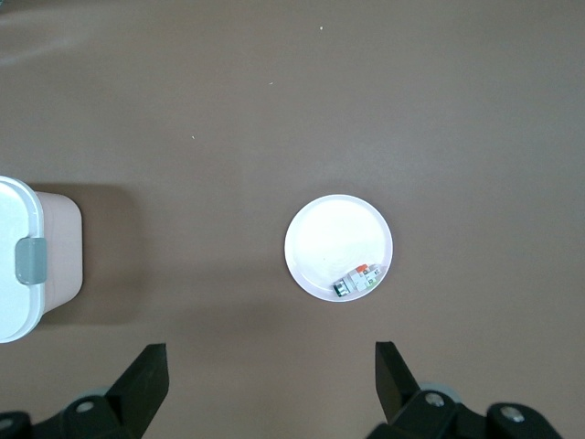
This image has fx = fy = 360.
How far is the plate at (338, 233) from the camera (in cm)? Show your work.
Physical span ≈ 18.6 cm
Opposite edges: (284, 248), (392, 248)
Span in the image = 392 − 284 = 108 px
Depth = focal length × physical span ÷ span in the image = 360 × 18.6 ÷ 108 = 62.0 cm
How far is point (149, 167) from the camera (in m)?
0.63
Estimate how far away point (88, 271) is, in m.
0.65
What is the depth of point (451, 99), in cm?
60.5
